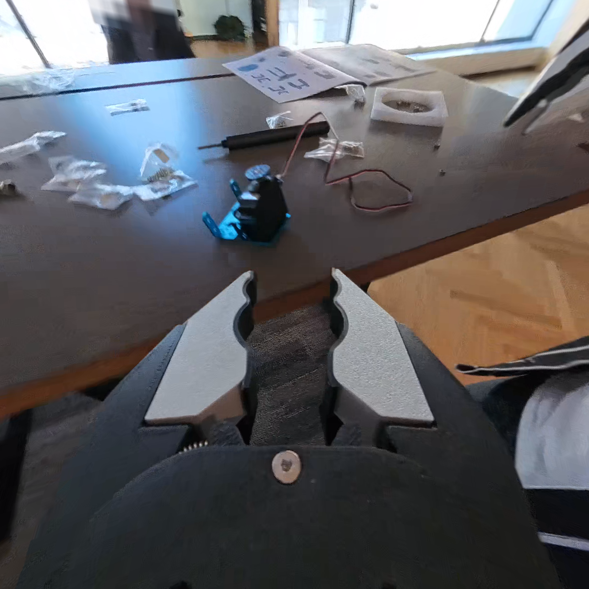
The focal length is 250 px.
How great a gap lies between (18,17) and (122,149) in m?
3.500

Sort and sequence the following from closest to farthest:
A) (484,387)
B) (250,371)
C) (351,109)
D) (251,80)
(250,371), (484,387), (351,109), (251,80)

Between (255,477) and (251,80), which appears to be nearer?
(255,477)

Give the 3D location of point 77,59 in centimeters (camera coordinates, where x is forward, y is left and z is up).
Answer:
(243.4, 213.8, 231.3)

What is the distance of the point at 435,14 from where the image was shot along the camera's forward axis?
3.356 m

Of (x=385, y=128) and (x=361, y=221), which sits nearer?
(x=361, y=221)

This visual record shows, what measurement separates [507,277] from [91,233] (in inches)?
80.99

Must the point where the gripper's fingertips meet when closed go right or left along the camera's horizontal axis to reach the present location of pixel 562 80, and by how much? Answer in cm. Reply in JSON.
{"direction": "right", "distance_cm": 25.7}

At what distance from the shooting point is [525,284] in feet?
5.083

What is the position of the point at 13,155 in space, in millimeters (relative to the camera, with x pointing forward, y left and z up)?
(319, 364, 179)

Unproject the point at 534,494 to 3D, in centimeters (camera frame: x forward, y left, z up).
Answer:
(21.2, -20.6, -17.2)

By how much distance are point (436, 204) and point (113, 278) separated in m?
0.328

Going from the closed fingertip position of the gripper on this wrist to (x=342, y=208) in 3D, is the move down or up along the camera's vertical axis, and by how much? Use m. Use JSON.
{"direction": "up", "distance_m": 0.079}

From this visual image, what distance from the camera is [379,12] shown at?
3113mm

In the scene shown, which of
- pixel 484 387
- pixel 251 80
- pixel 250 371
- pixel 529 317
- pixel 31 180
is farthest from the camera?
pixel 529 317

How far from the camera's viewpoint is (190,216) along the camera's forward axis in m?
0.257

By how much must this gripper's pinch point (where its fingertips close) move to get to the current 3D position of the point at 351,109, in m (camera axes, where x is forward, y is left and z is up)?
(0.277, -0.100, 0.306)

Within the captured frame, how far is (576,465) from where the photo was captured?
205 mm

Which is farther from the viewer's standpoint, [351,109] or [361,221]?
[351,109]

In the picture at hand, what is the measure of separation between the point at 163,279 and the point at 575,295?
2.243 m

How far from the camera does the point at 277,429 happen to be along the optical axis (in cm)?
106.4

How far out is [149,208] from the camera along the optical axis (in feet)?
0.863

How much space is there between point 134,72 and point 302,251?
65.4 centimetres

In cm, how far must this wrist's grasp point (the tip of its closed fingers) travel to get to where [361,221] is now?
13.8

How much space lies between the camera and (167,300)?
19.6 cm

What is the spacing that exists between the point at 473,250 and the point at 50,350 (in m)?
2.116

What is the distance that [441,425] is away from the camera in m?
0.061
